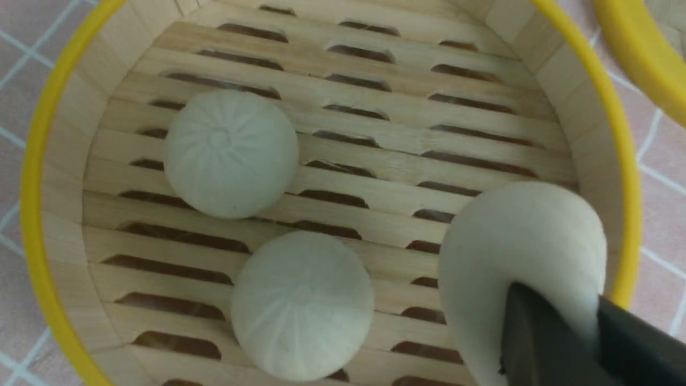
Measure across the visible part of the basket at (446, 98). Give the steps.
True span ≈ 22.2 cm
Opposite edges: (22, 193), (639, 193)
Span in the image = 639 - 22 = 617 px
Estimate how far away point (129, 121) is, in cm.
21.1
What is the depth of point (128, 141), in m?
0.21
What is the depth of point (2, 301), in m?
0.22
